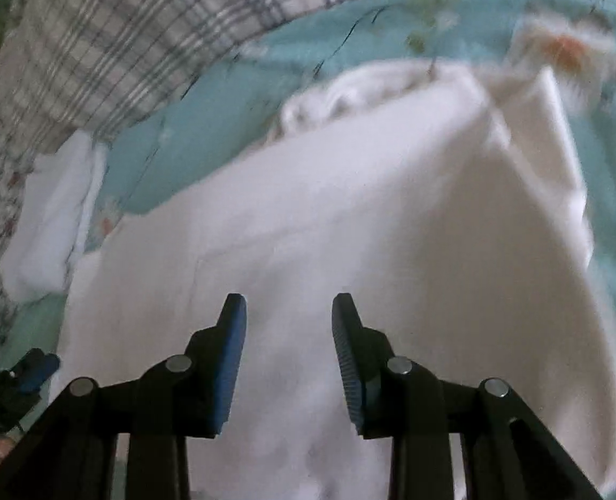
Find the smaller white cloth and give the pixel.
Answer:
(51, 215)
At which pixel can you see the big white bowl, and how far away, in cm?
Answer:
Not in this picture
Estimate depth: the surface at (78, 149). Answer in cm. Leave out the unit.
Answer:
50
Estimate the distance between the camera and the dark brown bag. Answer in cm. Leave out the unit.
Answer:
Not in this picture
